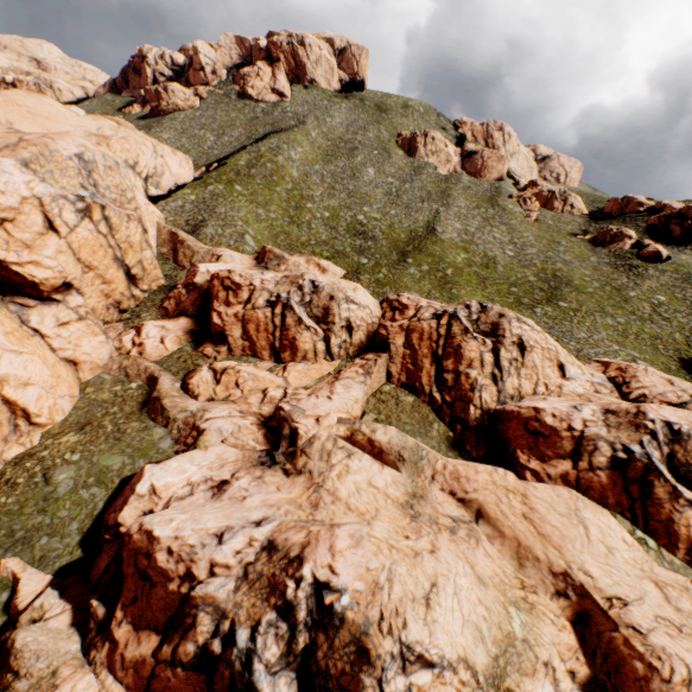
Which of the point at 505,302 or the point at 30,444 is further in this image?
the point at 505,302

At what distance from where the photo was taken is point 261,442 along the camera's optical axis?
27656 millimetres

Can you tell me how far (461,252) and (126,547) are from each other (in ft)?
175

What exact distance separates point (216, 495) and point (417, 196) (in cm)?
6383

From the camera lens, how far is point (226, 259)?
46.7 meters

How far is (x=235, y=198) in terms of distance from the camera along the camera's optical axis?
58.0 meters

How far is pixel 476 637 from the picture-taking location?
15629 mm

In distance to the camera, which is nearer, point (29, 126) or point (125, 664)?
point (125, 664)

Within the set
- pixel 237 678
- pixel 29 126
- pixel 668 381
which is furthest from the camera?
pixel 29 126

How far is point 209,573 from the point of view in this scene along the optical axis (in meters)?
17.0

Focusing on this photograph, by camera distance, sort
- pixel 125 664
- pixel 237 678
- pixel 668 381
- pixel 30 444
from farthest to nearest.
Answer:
pixel 668 381 > pixel 30 444 > pixel 125 664 > pixel 237 678

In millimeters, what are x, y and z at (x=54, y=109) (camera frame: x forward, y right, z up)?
(46762, -35580, 28838)

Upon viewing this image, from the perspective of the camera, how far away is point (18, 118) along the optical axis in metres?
42.7

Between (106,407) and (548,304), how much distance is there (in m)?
49.5

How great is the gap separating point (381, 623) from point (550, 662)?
359 inches

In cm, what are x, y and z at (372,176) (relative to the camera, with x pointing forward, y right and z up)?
(7446, 521, 3346)

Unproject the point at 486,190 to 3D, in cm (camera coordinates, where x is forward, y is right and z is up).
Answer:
(7451, 2781, 3083)

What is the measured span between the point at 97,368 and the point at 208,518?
22.0m

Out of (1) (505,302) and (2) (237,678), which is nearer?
(2) (237,678)

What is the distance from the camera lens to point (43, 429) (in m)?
28.4

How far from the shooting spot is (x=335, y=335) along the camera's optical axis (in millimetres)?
36798

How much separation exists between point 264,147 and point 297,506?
6670cm

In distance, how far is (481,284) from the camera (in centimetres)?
5160
